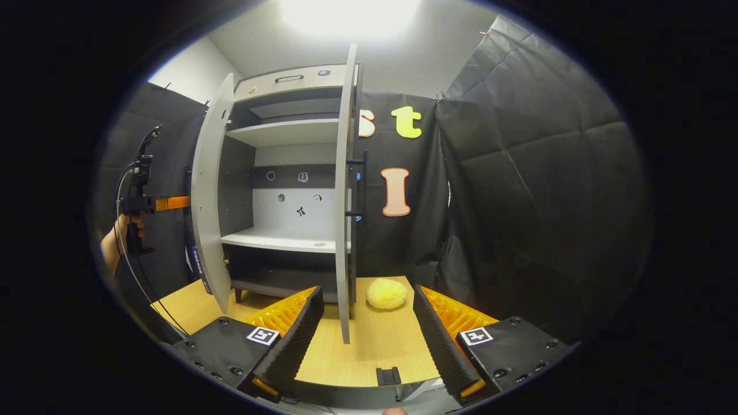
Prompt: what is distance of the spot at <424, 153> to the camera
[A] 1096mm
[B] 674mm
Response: A

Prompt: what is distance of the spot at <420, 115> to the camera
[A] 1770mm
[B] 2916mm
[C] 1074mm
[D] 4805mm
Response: C

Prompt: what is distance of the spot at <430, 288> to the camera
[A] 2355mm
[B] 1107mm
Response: B

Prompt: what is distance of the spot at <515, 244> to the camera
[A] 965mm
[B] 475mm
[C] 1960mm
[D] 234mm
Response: B

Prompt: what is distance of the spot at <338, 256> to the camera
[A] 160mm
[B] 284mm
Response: B

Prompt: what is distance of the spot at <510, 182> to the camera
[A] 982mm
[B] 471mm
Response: B

